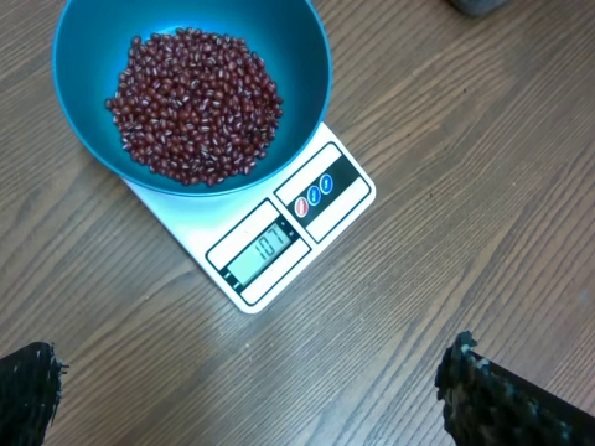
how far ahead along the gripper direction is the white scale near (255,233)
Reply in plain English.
Something like 8.2 inches.

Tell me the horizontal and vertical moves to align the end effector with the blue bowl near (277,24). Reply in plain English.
0.6 inches right and 2.9 inches up, then it's aligned.

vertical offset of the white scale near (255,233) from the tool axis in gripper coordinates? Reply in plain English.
The up/down move of the end effector in its own frame that lines it up with the white scale near (255,233) is 2.9 inches down.

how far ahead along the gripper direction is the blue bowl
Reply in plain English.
Close to 9.9 inches.

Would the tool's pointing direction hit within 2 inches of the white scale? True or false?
false

